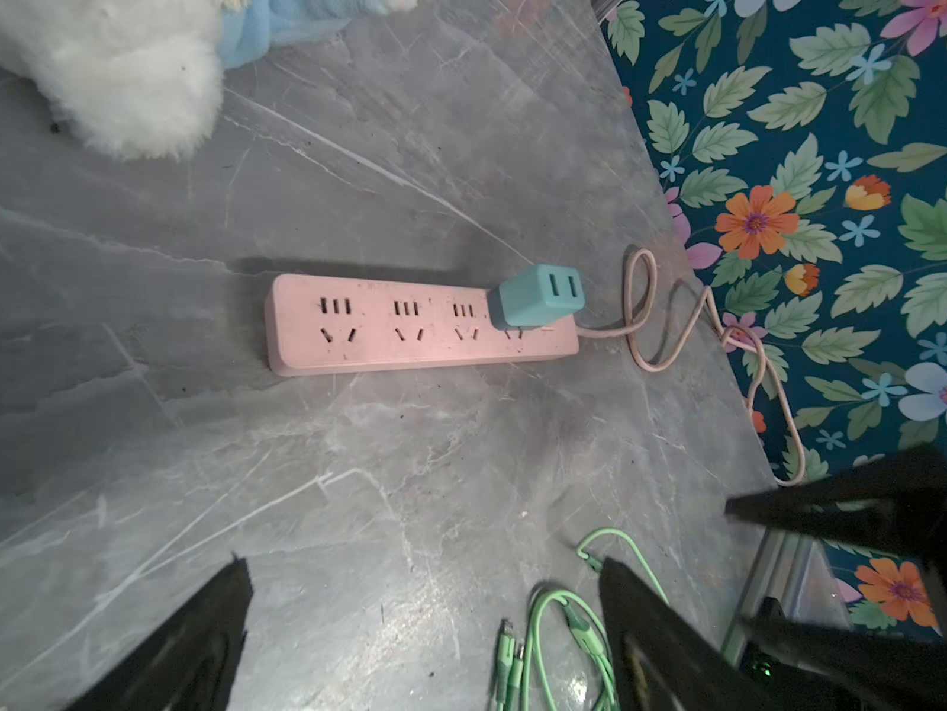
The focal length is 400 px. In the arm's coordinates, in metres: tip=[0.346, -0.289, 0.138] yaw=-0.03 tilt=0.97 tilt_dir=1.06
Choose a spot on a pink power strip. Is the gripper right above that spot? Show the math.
Pink power strip: pixel (339, 324)
Going straight down, the gripper lands at: (289, 549)
Gap right in the picture ≈ 0.003 m
Gap up in the picture ≈ 0.099 m
Picture right, in the arm's axes = (cos(yaw), sin(yaw)) = (cos(-0.03), sin(-0.03)) = (1.000, -0.030)
Picture up, in the arm's axes = (-sin(yaw), cos(yaw)) = (0.030, 1.000)
Move = gap right · picture right + gap up · picture up = 0.003 · (1.000, -0.030) + 0.099 · (0.030, 1.000) = (0.006, 0.099) m
New position = tip + move = (0.346, -0.289) + (0.006, 0.099) = (0.352, -0.190) m
Distance to move = √(0.006² + 0.099²) = 0.099 m
Lined up (within 0.02 m)? 0.099 ≥ 0.02, so no
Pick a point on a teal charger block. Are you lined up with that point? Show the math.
Teal charger block: pixel (540, 294)
Going straight down, the gripper lands at: (289, 549)
Gap right in the picture ≈ 0.105 m
Gap up in the picture ≈ 0.125 m
Picture right, in the arm's axes = (cos(yaw), sin(yaw)) = (cos(-0.03), sin(-0.03)) = (1.000, -0.030)
Picture up, in the arm's axes = (-sin(yaw), cos(yaw)) = (0.030, 1.000)
Move = gap right · picture right + gap up · picture up = 0.105 · (1.000, -0.030) + 0.125 · (0.030, 1.000) = (0.109, 0.122) m
New position = tip + move = (0.346, -0.289) + (0.109, 0.122) = (0.455, -0.167) m
Distance to move = √(0.109² + 0.122²) = 0.164 m
Lined up (within 0.02 m)? 0.164 ≥ 0.02, so no
